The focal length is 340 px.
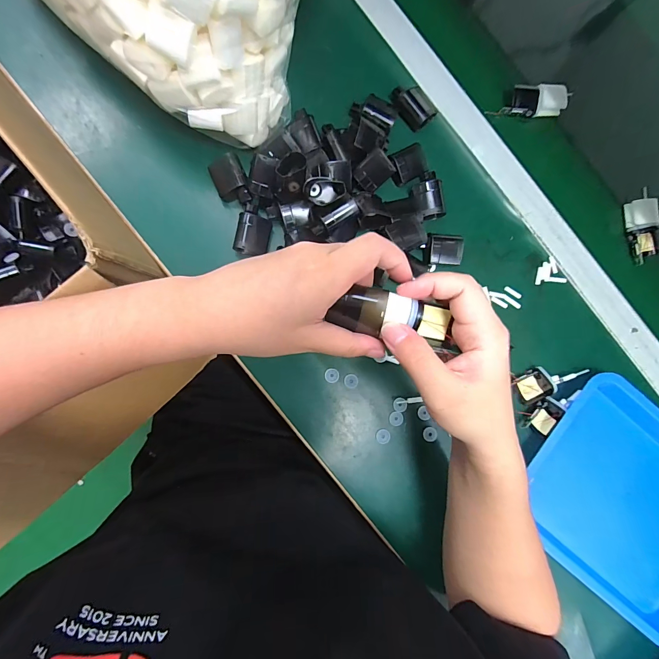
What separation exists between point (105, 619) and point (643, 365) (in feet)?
2.002

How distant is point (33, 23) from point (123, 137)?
16.5 cm

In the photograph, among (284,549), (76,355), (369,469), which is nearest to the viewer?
(76,355)

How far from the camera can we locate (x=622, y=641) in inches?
15.89

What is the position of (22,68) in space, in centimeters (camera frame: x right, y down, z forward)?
(-35.1, -29.8, 39.2)

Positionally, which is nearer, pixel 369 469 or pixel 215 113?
pixel 215 113

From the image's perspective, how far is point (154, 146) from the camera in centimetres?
40.3

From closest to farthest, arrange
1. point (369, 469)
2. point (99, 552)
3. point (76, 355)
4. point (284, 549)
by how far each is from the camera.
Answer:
point (76, 355), point (99, 552), point (284, 549), point (369, 469)

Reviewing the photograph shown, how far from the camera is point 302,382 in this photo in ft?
1.333

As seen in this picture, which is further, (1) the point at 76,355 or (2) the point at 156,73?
(2) the point at 156,73

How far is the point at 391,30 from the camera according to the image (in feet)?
1.429

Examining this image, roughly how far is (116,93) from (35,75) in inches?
3.54

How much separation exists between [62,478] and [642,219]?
788 mm

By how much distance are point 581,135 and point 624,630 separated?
48.05 inches

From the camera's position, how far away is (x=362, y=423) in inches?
16.08

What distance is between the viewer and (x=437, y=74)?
0.446m

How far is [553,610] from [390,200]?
1.470 feet

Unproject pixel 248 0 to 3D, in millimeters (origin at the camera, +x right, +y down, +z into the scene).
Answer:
(-65, -266, 277)

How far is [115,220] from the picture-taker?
366mm

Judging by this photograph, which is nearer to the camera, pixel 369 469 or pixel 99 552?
pixel 99 552

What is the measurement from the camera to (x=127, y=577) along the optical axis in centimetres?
21.3

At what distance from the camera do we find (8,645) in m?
0.162

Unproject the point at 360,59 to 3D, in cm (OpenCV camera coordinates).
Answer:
(4.0, -34.6, 43.7)
